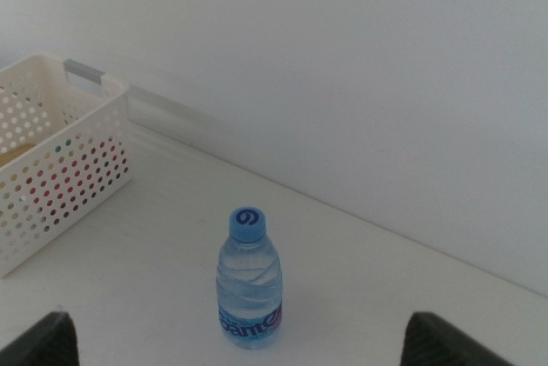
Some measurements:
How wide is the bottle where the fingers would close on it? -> Roughly 2.3 in.
